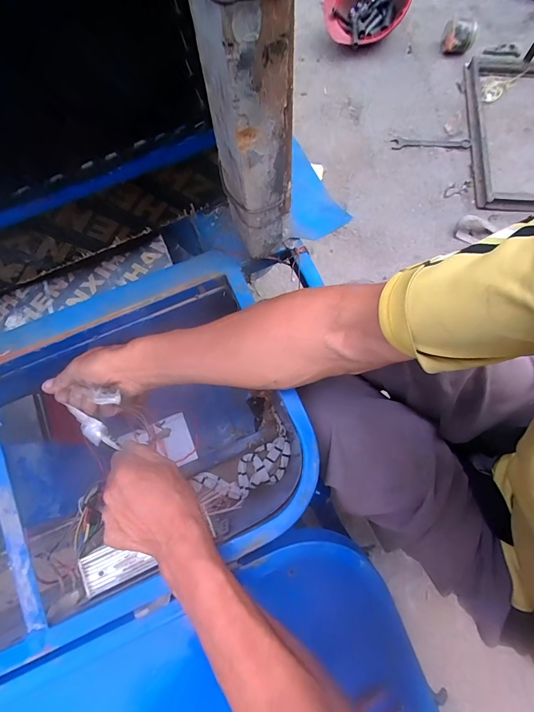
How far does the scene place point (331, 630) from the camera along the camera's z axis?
0.415 meters

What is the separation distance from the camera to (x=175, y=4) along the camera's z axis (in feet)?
0.739

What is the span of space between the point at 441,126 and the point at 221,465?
4.134ft

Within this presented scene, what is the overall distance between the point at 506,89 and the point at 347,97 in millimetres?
543

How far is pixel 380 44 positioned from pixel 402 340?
1427 mm

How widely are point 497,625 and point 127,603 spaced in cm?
43.7

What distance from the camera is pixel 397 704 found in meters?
0.413

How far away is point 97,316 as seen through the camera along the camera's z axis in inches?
17.42

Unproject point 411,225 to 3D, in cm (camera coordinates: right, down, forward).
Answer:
(43.1, -39.1, 104.5)

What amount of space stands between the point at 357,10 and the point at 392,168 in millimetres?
534

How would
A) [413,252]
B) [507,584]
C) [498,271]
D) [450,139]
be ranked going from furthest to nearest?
[450,139], [413,252], [507,584], [498,271]

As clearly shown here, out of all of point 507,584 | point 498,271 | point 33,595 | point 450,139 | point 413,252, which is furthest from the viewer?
point 450,139

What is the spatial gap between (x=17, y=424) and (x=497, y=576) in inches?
25.69

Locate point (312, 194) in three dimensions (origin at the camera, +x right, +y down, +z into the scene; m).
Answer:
(0.061, -0.216, 0.468)

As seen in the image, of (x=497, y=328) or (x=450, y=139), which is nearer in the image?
(x=497, y=328)

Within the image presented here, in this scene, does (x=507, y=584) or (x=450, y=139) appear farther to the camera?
(x=450, y=139)

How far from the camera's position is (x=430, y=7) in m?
1.282

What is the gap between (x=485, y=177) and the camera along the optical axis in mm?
1077

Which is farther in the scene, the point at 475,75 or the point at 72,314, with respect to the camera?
the point at 475,75

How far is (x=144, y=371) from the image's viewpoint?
0.402 metres

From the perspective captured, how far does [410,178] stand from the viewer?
1.103m

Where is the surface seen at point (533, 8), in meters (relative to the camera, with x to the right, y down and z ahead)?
(1.016, -1.324, 1.332)

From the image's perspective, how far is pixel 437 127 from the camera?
113.9 cm
